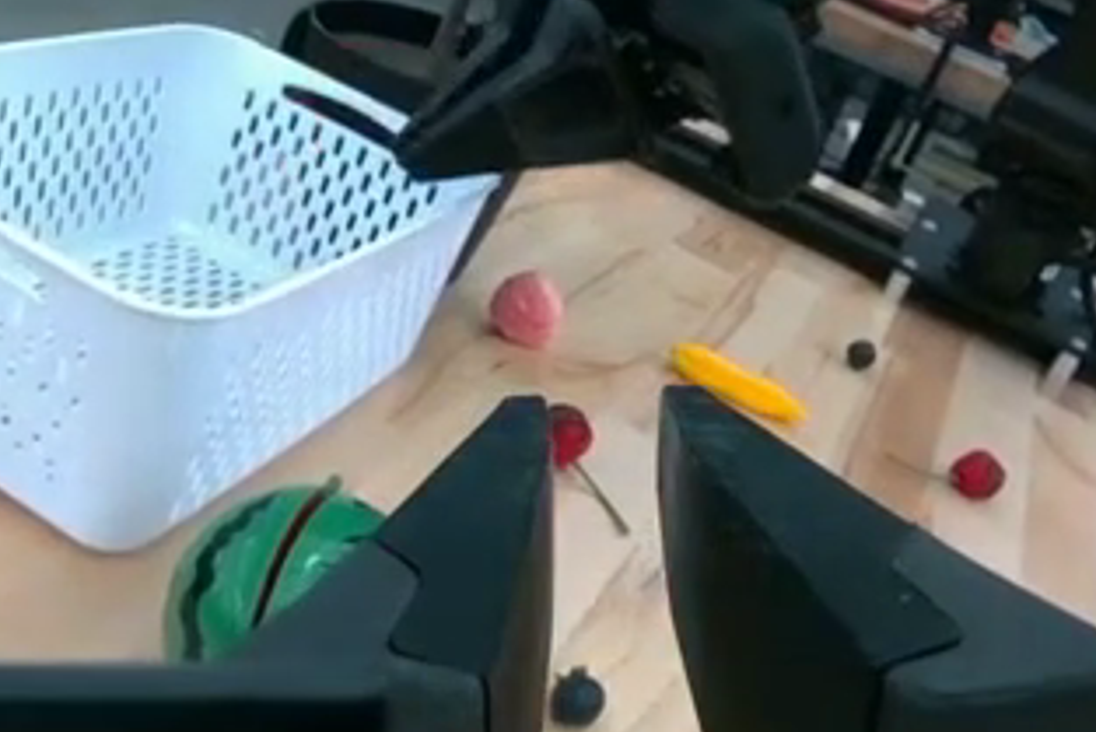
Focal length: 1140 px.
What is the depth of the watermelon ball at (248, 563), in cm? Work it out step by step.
True size: about 5.4 cm
Opposite edges: (164, 640), (339, 483)
Size in the image = sqrt((339 - 164)^2 + (640 - 483)^2) = 235 px
Distance from the camera = focal length * true size / size in the image = 1140 * 5.4 / 235 = 26.2 cm
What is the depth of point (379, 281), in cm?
36.3
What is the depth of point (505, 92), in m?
0.365
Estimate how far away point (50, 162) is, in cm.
40.9
